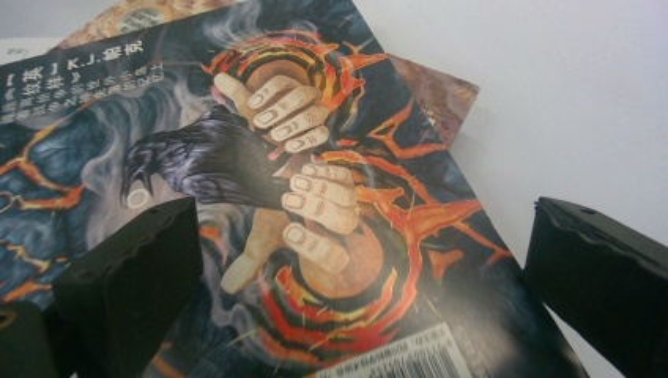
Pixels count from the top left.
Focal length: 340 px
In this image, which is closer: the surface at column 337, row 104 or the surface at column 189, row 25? surface at column 337, row 104
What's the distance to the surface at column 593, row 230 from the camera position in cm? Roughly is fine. 7
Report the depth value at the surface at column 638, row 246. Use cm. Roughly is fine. 6
